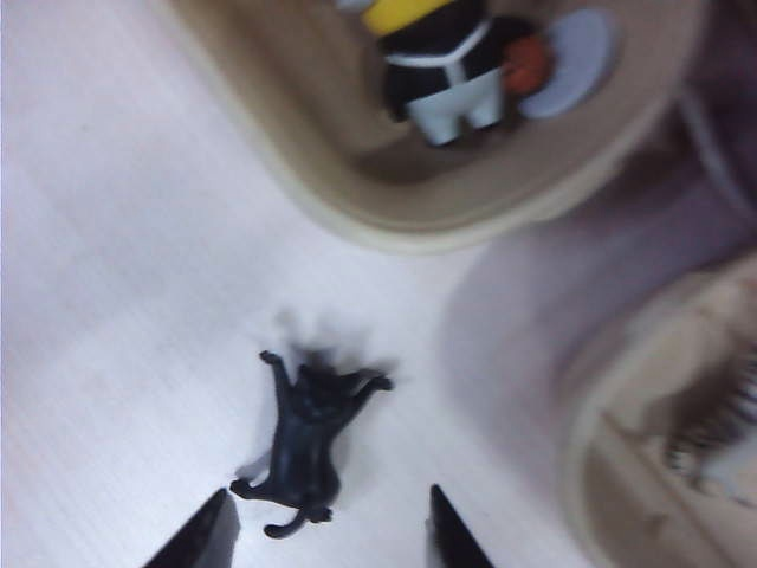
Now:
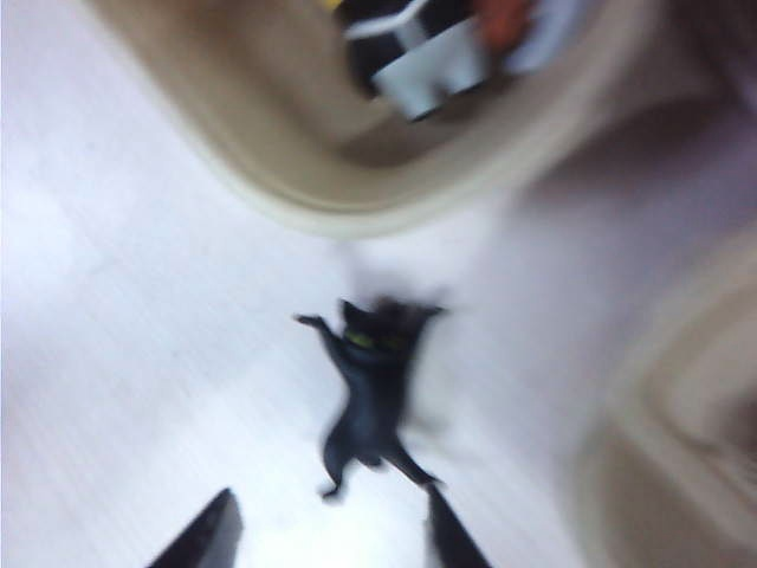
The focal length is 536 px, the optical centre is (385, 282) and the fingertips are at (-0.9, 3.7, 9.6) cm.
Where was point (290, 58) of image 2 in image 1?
[312, 68]
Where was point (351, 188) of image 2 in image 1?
[381, 204]
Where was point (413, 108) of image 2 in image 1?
[437, 136]
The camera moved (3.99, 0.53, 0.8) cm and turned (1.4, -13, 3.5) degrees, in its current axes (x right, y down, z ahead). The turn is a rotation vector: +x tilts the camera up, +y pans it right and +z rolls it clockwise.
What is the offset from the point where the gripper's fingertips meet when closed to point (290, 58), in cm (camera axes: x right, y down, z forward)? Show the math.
Same point in image 1: (312, 68)
Lens distortion: small
Without the rotation = (312, 68) rotated by (-1.4, 13, -3.5) degrees = (422, 86)
Shift in x = 422 − 290 = 132 px
Pixels from centre = 422 − 385 = 37 px
Depth = (focal length × move right − pixels from centre × move ahead) ÷ shift = (536 × 3.99 − 37 × 0.8) ÷ 132 = (2138.64 − 29.6) ÷ 132 = 2109.04 ÷ 132 = 16.0 cm
Right of the camera = (x − centre x) × depth ÷ focal length = (290 − 385) × 16.0 ÷ 536 = -2.8 cm
Down from the camera = (y − centre y) × depth ÷ focal length = (58 − 282) × 16.0 ÷ 536 = -6.7 cm
From the fingertips = (right, down, depth) − fingertips = (-2.8, -6.7, 16.0) − (-0.9, 3.7, 9.6) = (-1.9, -10.4, 6.4) cm
Would closing now pinch that exact spot? no
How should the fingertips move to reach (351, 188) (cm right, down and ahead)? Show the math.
Same point in image 1: (381, 204)
Lens distortion: small
Without the rotation = (381, 204) rotated by (-1.4, 13, -3.5) degrees = (500, 212)
Shift in x = 500 − 351 = 149 px
Pixels from centre = 500 − 385 = 115 px
Depth = (focal length × move right − pixels from centre × move ahead) ÷ shift = (536 × 3.99 − 115 × 0.8) ÷ 149 = (2138.64 − 92) ÷ 149 = 2046.64 ÷ 149 = 13.7 cm
Right of the camera = (x − centre x) × depth ÷ focal length = (351 − 385) × 13.7 ÷ 536 = -0.9 cm
Down from the camera = (y − centre y) × depth ÷ focal length = (188 − 282) × 13.7 ÷ 536 = -2.4 cm
From the fingertips = (right, down, depth) − fingertips = (-0.9, -2.4, 13.7) − (-0.9, 3.7, 9.6) = (0.0, -6.1, 4.1) cm
Would closing now pinch that exact spot? no
